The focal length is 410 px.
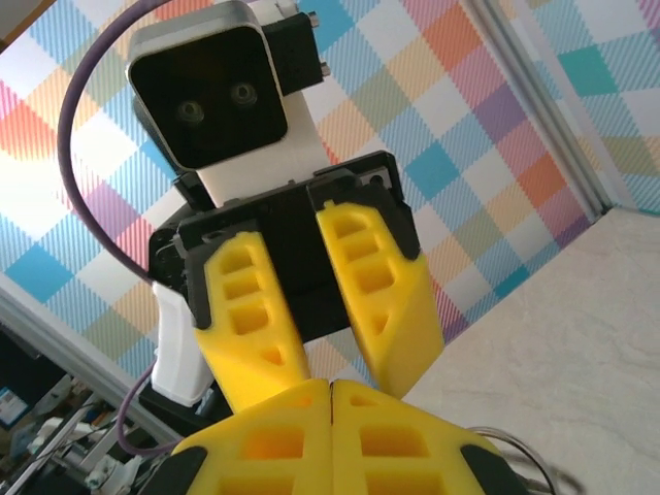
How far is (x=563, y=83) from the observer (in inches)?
28.47

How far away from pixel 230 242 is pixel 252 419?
79 millimetres

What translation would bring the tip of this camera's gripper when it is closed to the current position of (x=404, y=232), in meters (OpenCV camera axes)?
(0.023, -0.040, 0.034)

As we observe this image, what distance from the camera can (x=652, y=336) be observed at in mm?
577

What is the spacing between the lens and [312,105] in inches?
29.31

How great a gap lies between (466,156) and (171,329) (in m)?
0.675

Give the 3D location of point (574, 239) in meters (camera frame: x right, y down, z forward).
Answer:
(0.515, -0.019, 0.830)

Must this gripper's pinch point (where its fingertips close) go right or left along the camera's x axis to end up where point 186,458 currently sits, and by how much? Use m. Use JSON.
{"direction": "left", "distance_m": 0.022}

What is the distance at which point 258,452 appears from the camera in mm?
71

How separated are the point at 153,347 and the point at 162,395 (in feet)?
1.413

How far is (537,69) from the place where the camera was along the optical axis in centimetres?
75.1

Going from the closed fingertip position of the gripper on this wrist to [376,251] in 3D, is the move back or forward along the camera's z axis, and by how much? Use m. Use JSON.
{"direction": "forward", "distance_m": 0.032}

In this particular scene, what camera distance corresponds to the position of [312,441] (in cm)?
6.5

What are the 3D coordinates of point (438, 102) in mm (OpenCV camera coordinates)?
(218, -281, 776)

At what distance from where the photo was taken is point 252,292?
126mm

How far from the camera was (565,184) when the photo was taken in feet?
2.829

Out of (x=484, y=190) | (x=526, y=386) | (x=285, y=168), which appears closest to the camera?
(x=285, y=168)

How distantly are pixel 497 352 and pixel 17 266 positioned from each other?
0.902 m

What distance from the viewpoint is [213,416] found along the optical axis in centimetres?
46.2

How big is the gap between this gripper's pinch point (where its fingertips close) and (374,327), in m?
0.022

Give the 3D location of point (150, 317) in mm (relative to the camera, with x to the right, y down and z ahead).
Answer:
(-348, 136, 803)

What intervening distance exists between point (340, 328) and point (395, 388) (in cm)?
8.0

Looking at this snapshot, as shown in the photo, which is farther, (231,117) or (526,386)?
(526,386)

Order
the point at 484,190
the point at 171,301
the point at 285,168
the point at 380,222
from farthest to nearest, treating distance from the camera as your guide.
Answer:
the point at 484,190
the point at 171,301
the point at 285,168
the point at 380,222

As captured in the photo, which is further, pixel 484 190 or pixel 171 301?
pixel 484 190

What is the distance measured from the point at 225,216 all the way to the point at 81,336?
2.616ft

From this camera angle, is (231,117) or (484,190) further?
(484,190)
